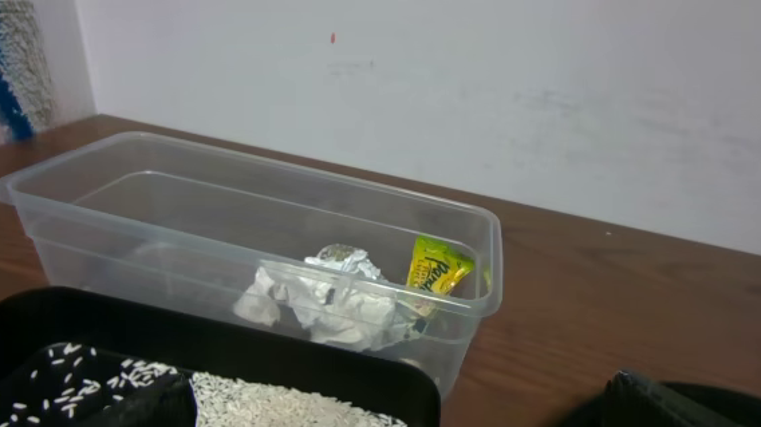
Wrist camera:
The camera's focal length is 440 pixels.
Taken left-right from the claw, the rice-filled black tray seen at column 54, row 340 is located 0.230 m to the left.
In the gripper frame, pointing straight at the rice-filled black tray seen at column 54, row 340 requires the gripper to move down.
